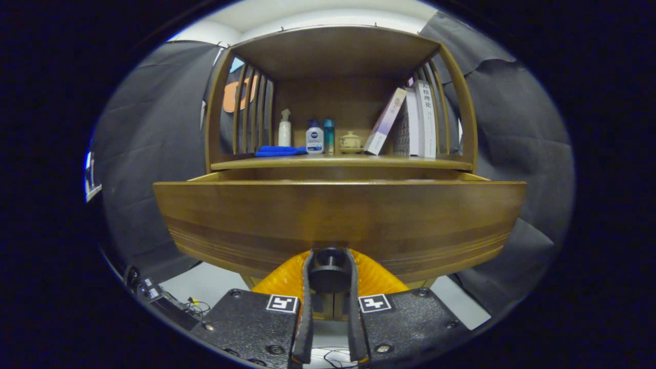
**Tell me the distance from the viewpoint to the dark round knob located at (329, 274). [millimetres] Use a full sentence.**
In camera coordinates, the dark round knob located at (329, 274) has a depth of 97 mm.

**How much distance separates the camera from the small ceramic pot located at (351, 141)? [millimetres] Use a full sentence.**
The range from the camera to the small ceramic pot located at (351, 141) is 501 mm.

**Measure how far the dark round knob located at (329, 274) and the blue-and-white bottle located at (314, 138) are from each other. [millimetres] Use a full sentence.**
The dark round knob located at (329, 274) and the blue-and-white bottle located at (314, 138) sit about 517 mm from each other.

